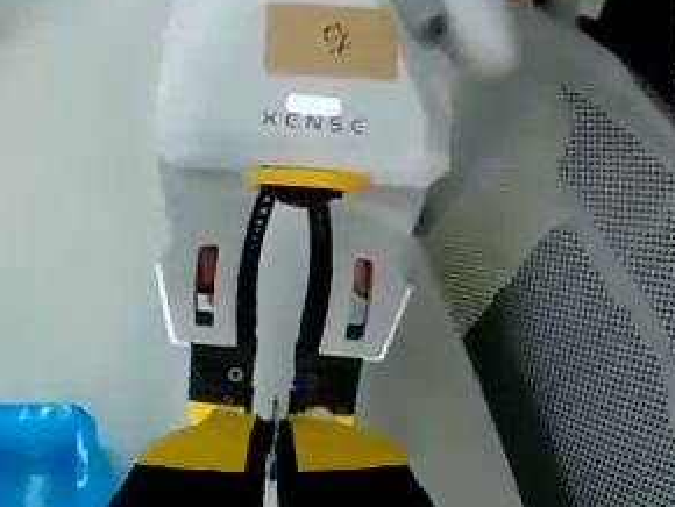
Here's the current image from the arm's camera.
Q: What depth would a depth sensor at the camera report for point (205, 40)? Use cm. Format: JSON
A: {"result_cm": 8.8}
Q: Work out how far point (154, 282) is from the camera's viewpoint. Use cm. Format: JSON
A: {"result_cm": 28.0}
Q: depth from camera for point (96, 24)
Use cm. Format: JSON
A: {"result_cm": 48.0}
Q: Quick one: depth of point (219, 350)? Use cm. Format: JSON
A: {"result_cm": 15.9}
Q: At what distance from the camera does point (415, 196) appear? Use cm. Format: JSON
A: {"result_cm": 15.5}
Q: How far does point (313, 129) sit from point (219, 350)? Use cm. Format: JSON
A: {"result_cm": 9.6}
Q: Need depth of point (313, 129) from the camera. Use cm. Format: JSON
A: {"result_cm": 8.9}
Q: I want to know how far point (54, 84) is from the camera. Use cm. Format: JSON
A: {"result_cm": 39.7}
